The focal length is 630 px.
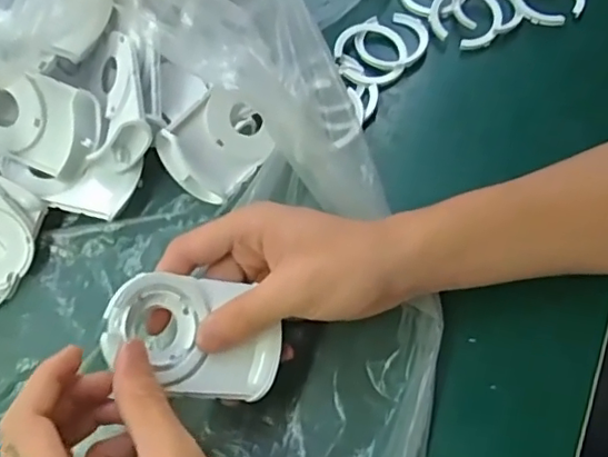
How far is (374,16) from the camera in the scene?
461 mm

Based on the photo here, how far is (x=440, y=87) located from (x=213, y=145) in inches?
6.43

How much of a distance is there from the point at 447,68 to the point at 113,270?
0.263 metres

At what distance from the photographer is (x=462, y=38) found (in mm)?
438

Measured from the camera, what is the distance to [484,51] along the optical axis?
0.439 m

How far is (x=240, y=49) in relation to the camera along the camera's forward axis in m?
0.378

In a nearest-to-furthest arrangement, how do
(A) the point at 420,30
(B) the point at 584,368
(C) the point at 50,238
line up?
(B) the point at 584,368, (C) the point at 50,238, (A) the point at 420,30

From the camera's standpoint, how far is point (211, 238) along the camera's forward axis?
1.038 feet

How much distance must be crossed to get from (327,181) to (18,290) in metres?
0.201

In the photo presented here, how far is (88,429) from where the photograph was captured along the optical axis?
295 mm

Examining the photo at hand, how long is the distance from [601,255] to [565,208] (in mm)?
39

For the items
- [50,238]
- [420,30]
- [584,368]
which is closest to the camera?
[584,368]

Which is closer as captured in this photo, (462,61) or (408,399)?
(408,399)

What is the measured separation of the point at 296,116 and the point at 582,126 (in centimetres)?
18.6

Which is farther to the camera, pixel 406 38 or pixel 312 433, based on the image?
pixel 406 38

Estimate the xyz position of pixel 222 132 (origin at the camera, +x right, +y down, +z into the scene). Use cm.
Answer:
(-5.1, -6.1, 40.2)

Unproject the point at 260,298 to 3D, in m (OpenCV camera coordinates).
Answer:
(-0.020, 0.033, 0.301)

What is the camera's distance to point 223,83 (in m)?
0.356

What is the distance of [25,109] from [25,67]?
0.99 inches

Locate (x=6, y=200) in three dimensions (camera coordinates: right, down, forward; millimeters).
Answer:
(-177, -17, 384)

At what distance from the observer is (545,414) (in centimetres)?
33.3

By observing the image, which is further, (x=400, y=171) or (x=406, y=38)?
(x=406, y=38)

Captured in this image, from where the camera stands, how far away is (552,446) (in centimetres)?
32.8
